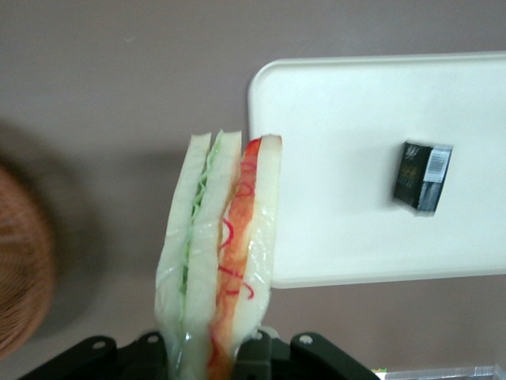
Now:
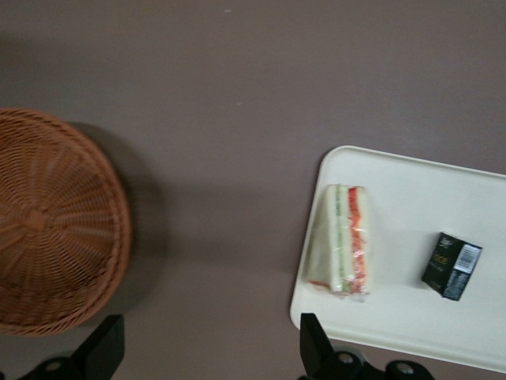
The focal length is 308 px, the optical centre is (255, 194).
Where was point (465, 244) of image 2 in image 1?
[432, 150]
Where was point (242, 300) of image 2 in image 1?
hidden
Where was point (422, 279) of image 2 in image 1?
[394, 198]
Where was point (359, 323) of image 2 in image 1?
[334, 263]
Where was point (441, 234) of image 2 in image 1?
[405, 144]
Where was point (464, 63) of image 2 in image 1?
out of view
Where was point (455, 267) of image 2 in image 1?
[425, 179]
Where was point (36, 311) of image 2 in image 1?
out of view
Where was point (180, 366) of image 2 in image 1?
hidden
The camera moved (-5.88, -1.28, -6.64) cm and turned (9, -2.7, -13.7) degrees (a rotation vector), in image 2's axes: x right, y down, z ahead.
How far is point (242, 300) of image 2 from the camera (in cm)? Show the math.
In image 1: hidden, so can't triangulate
Depth by eye ≈ 43.4 cm
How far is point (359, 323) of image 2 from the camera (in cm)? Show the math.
In image 1: (334, 263)
Lens distortion: small
With the camera's turn undone = (334, 263) rotated by (-9, 2.7, 13.7) degrees = (328, 337)
Shift in x = 328 − 359 = -31 px
Pixels from centre = 328 − 255 = 73 px
Depth = (focal length × move right − pixels from centre × move ahead) ÷ shift = (308 × (-5.88) − 73 × (-6.64)) ÷ (-31) = (-1811.04 − (-484.72)) ÷ (-31) = -1326.32 ÷ (-31) = 42.8 cm
